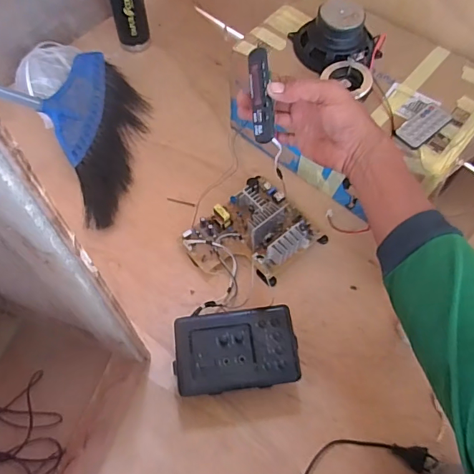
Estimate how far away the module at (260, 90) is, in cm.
50.0
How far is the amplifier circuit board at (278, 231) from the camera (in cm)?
74.6
